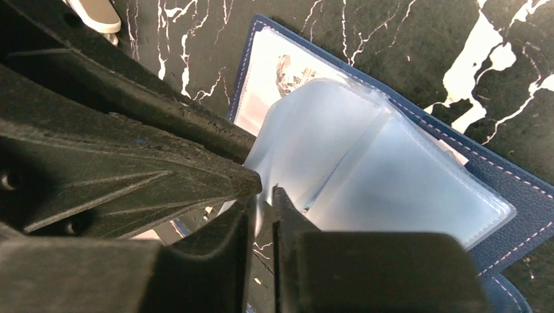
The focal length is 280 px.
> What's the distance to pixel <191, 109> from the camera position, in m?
Around 0.106m.
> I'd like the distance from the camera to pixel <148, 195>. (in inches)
The depth is 4.3in.
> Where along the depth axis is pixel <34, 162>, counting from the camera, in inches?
The camera is 3.4in from pixel <34, 162>.
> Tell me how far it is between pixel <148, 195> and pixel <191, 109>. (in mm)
About 37mm, straight-line.
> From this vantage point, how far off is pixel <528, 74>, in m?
Around 0.094m.
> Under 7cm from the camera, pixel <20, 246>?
yes
